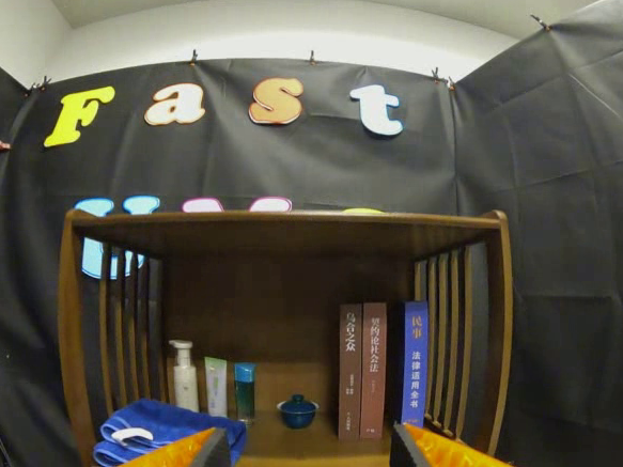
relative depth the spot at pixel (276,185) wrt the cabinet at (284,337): 50.9 cm
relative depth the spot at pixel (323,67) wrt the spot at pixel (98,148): 26.9 cm
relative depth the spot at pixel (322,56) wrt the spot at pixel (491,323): 110.8 cm
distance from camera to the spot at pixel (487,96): 119.9 cm
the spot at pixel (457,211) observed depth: 121.7 cm
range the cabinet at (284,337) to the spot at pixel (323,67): 134.1 cm
